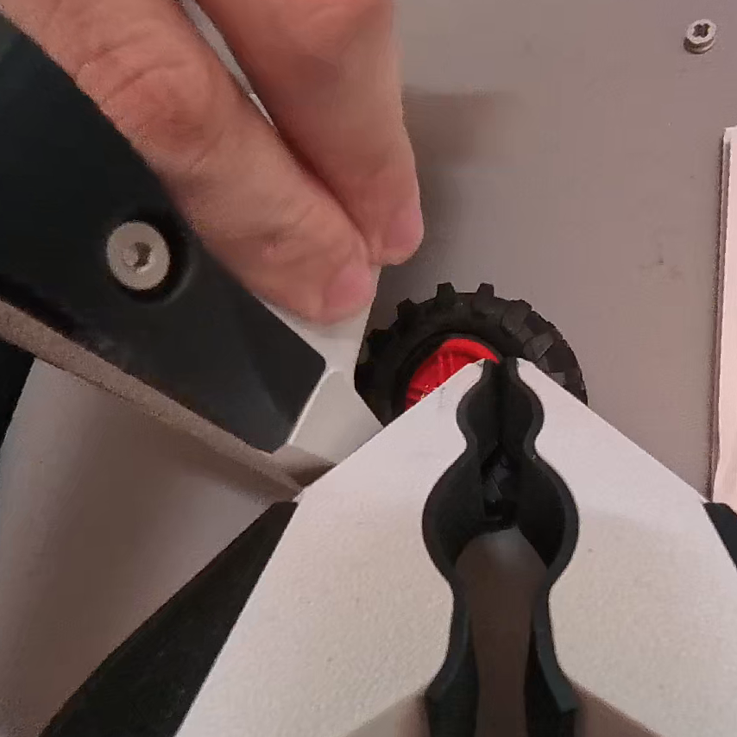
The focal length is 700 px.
less depth (the spot at pixel (471, 518) vs the spot at pixel (611, 664)): the spot at pixel (611, 664)
further back: the spot at pixel (596, 45) or the spot at pixel (405, 318): the spot at pixel (596, 45)
nearer to lens (the spot at pixel (594, 636) / the spot at pixel (590, 267)): the spot at pixel (594, 636)
the spot at pixel (722, 228) z-depth: 6.3 inches
direct distance the spot at pixel (722, 228)–the spot at pixel (596, 45): 2.7 inches
the spot at pixel (471, 518) / the spot at pixel (594, 636) distance: 1.5 inches
